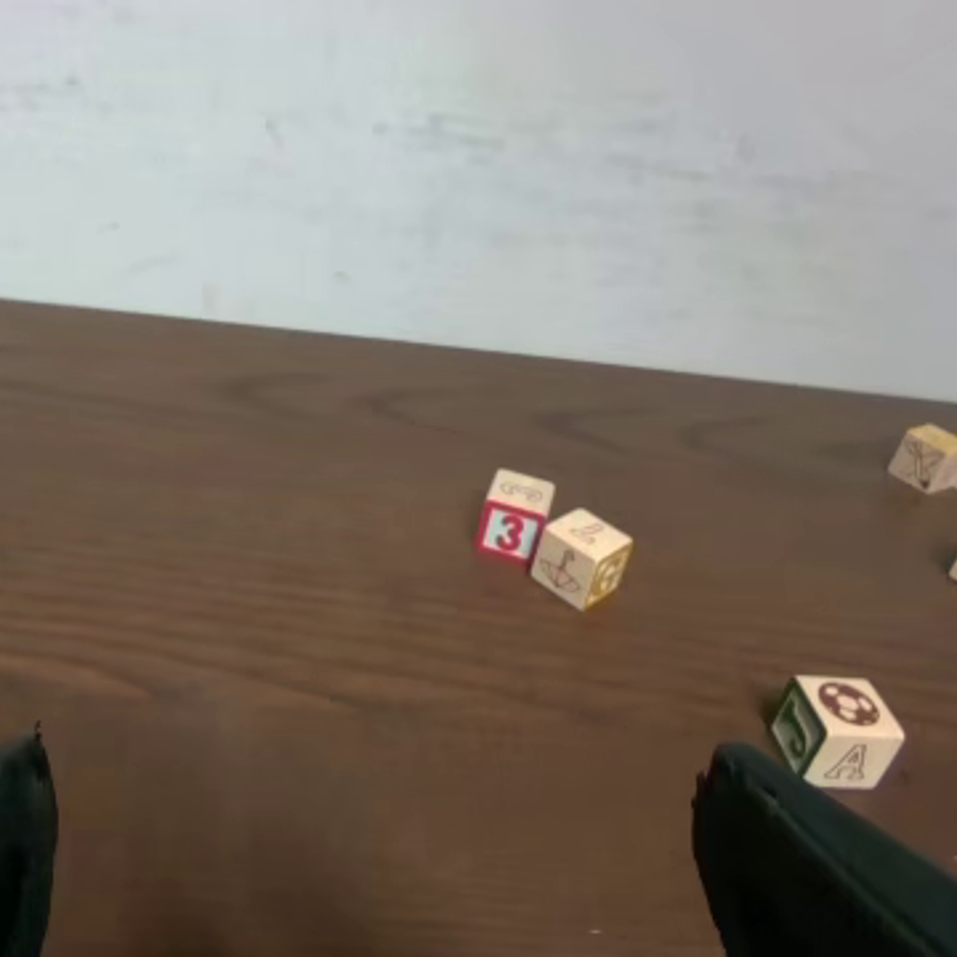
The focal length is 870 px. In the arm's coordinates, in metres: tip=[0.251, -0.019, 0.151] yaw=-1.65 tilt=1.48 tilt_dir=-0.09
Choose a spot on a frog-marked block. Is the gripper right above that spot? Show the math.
Frog-marked block: pixel (522, 495)
Where the gripper would land: below the image
Offset right in the image: about 0.086 m
Offset up in the image: about 0.279 m
Image right, in the arm's axes = (cos(yaw), sin(yaw)) = (cos(-1.65), sin(-1.65)) = (-0.079, -0.997)
Image up, in the arm's axes = (-sin(yaw), cos(yaw)) = (0.997, -0.079)
Move = offset right * image right + offset up * image up = 0.086 * (-0.079, -0.997) + 0.279 * (0.997, -0.079) = (0.271, -0.108) m
Target = tip + move = (0.251, -0.019) + (0.271, -0.108) = (0.522, -0.127) m
Distance to move = sqrt(0.271^2 + (-0.108)^2) = 0.292 m
Lined up (within 0.02 m)? 0.292 >= 0.02, so no
